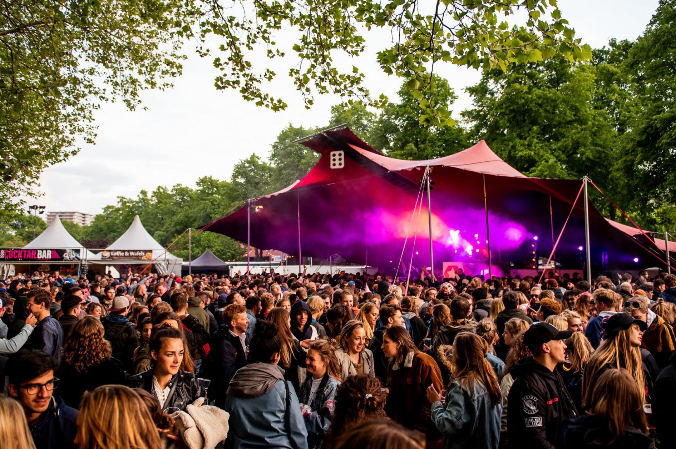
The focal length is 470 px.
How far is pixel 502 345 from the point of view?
16.2ft

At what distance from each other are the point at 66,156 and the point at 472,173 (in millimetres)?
12736

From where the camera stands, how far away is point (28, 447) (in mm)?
1844

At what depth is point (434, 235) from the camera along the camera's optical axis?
23.1 meters

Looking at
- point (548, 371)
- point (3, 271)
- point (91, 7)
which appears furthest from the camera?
point (3, 271)

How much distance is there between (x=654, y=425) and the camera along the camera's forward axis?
2862 mm

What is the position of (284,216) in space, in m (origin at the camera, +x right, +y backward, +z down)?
(-2.50, -22.01, -0.36)

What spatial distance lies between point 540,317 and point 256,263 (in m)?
30.5

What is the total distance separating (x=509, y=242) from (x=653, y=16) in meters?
11.9

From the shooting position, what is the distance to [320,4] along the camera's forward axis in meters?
6.30

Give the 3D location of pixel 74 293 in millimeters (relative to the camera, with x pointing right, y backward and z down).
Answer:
(-3492, -6299, 913)

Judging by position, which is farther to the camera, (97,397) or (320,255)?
(320,255)

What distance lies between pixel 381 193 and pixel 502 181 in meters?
5.65

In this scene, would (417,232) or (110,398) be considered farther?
(417,232)

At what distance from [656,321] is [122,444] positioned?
4.98m

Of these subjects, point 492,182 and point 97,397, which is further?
point 492,182

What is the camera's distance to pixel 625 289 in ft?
25.4

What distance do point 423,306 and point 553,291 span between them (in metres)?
3.44

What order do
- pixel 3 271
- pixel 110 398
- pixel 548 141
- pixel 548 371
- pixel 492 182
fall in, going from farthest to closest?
1. pixel 3 271
2. pixel 548 141
3. pixel 492 182
4. pixel 548 371
5. pixel 110 398

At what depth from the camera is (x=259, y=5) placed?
21.4 ft

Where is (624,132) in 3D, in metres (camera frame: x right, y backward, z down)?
(15.72, -25.45, -5.07)

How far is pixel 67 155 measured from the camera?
1412 cm

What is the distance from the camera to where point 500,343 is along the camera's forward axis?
4960mm
